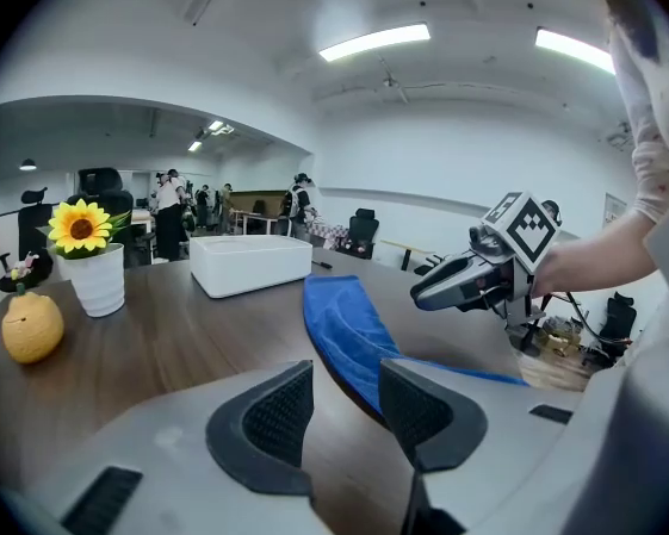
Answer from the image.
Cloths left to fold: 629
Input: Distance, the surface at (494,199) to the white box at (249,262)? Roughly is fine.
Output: 2816 mm
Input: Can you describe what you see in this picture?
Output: A blue cloth, a white bin, a potted sunflower and a round yellow object sit on a brown table, with gripper jaws in front, a hand-held gripper at the right and people in the room behind.
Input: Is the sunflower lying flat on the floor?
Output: No, it's in a pot.
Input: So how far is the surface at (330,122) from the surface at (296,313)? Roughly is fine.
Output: 3891 mm
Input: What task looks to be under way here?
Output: Probably handling or folding a cloth.
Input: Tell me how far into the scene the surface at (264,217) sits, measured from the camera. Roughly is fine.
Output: 3738 mm
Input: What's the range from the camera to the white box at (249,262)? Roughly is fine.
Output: 332 mm
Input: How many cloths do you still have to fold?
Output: I still have 629 cloths to fold.
